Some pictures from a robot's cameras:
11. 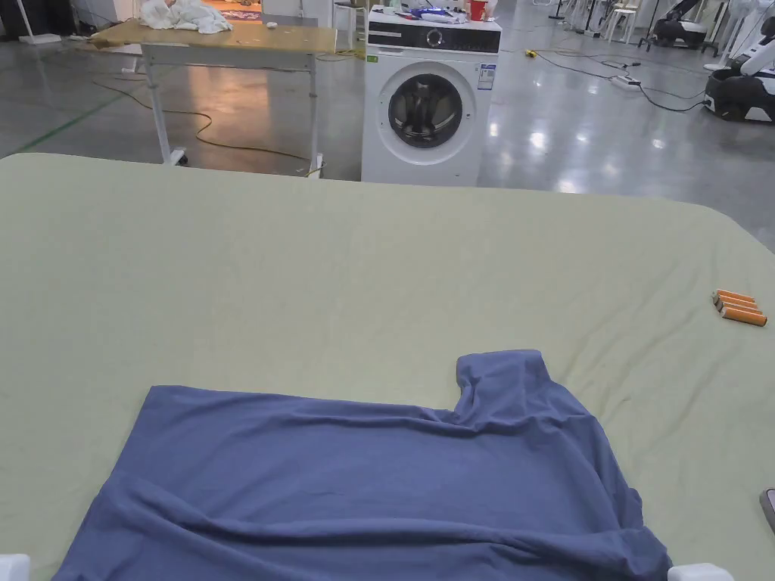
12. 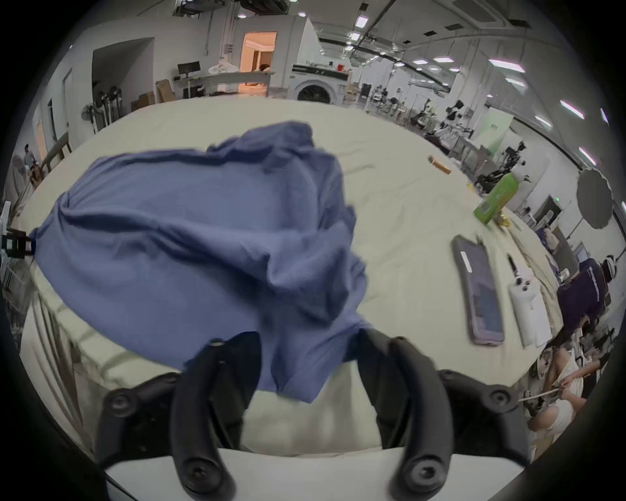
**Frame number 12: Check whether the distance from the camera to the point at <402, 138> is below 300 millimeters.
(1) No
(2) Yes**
1

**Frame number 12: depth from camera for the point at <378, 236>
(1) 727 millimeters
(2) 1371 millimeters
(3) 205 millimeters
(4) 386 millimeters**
3

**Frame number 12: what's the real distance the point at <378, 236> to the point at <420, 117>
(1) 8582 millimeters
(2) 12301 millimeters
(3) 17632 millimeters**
1

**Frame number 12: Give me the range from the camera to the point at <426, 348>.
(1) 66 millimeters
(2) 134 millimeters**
2

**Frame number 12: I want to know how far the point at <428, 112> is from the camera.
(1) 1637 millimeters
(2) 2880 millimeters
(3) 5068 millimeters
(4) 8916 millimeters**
3

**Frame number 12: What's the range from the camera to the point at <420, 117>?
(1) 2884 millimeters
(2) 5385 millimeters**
2

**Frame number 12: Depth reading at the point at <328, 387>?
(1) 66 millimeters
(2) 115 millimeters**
2

